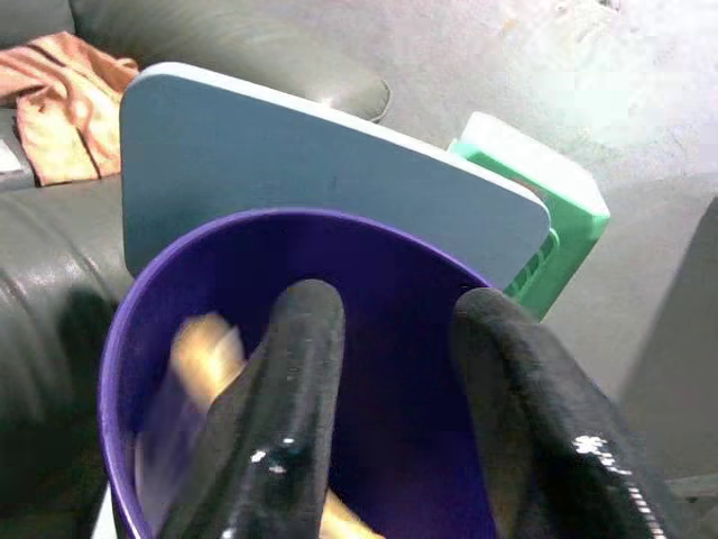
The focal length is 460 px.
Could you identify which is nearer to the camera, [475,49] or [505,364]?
[505,364]

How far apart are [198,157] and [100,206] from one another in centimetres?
19.6

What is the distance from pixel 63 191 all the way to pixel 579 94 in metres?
0.87

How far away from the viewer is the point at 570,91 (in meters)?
0.87

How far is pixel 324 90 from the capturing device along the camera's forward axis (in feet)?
2.19

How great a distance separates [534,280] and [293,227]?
0.51 m

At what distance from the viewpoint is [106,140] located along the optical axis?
554 millimetres

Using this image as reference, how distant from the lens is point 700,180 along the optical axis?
82.3 cm

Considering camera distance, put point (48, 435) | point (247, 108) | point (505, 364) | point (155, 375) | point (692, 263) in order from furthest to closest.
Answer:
point (692, 263), point (48, 435), point (247, 108), point (155, 375), point (505, 364)

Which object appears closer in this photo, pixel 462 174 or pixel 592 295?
pixel 462 174

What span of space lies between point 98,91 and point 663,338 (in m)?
1.11

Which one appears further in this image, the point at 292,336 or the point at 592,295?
the point at 592,295

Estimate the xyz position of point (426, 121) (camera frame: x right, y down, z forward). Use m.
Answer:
(0.146, -0.335, 1.019)

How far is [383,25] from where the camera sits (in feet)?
3.26

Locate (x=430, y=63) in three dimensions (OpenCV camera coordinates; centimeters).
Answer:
(14.8, -44.8, 97.4)

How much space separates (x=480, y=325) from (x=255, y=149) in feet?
0.97

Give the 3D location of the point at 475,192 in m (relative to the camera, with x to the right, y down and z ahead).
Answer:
(0.100, -0.069, 0.399)

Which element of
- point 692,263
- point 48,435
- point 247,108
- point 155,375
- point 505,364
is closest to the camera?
point 505,364

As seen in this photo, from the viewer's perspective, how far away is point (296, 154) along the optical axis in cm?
34.9

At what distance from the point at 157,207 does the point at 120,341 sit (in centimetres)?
18.7

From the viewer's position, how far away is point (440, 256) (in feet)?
1.18

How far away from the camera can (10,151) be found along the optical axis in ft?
1.58

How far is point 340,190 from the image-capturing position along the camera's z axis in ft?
1.22
